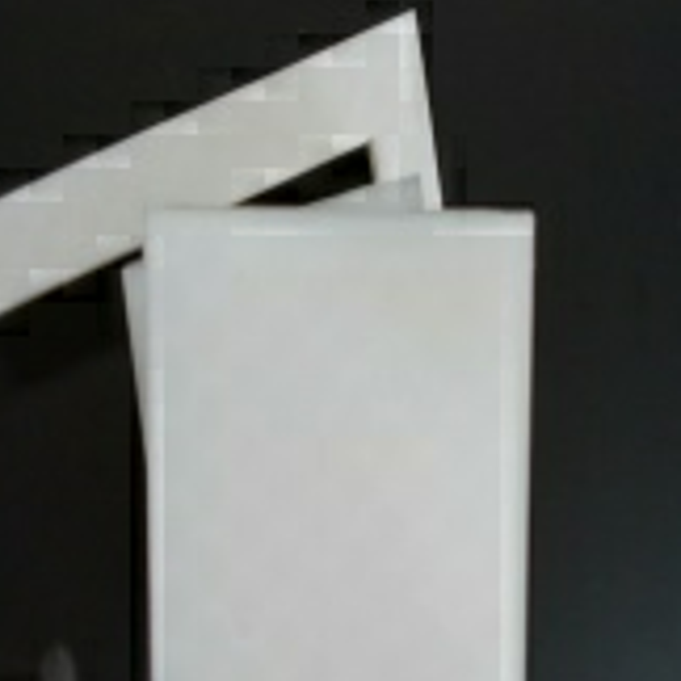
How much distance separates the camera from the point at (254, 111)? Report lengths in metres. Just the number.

0.220

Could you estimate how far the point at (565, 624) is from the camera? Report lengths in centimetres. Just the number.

27.7

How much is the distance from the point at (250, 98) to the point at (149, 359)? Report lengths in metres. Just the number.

0.130

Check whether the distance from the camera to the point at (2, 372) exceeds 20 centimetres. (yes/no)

yes

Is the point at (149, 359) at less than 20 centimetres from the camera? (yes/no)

yes

